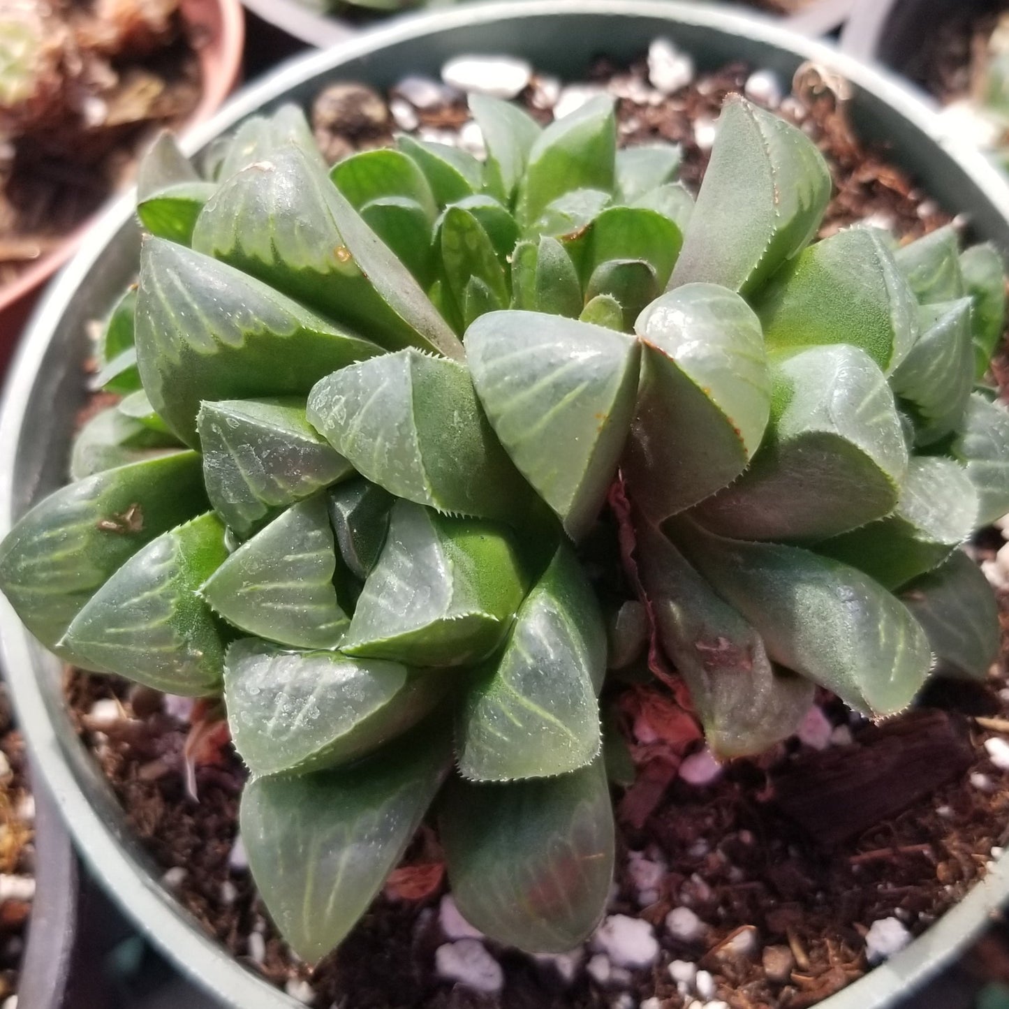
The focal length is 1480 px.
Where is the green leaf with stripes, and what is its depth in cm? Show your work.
Pixel: (538, 685)
Endpoints: (501, 780), (582, 572)
Size in pixels = √((582 - 501)² + (780 - 572)²) = 223 px
True size ≈ 1.6 cm
Depth = focal length × true size / size in pixels = 1480 × 1.6 / 223 = 10.6 cm
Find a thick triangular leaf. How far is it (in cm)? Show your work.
Pixel: (318, 251)
Endpoints: (223, 183), (459, 352)
Size in pixels = √((459 - 223)² + (352 - 183)²) = 290 px
True size ≈ 2.2 cm
Depth = focal length × true size / size in pixels = 1480 × 2.2 / 290 = 11.2 cm
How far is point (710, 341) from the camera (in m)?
0.101
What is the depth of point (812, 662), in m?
0.111
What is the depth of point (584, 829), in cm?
11.3
